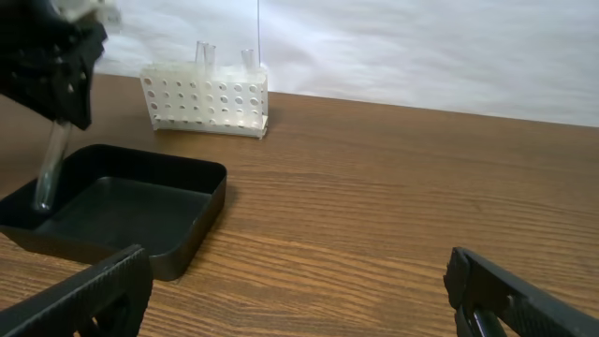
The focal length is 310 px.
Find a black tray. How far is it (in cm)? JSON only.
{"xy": [142, 197], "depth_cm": 35.0}
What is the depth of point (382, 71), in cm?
56.6
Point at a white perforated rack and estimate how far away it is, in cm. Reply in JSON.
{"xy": [204, 98], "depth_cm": 44.1}
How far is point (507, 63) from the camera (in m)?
0.52
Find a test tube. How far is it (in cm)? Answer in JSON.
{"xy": [61, 126], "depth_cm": 29.0}
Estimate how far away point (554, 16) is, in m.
0.47
